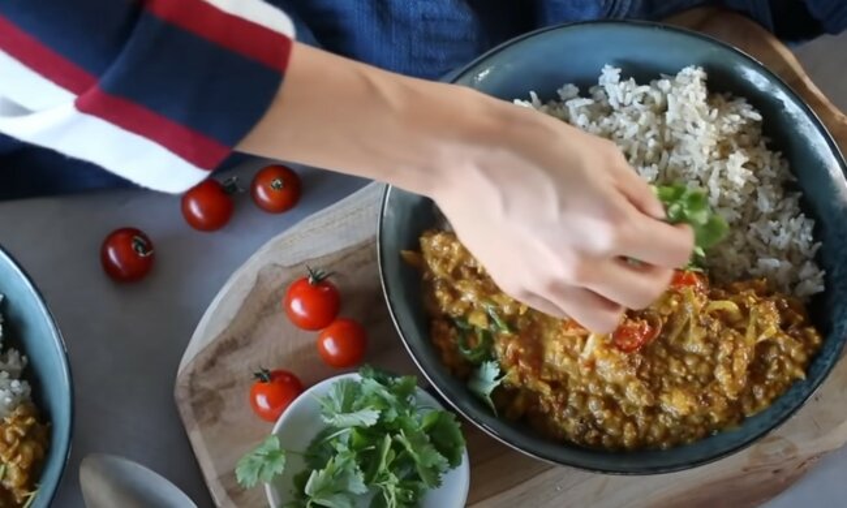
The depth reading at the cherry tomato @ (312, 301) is 0.790 m.
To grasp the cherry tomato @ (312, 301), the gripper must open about 0.027 m.
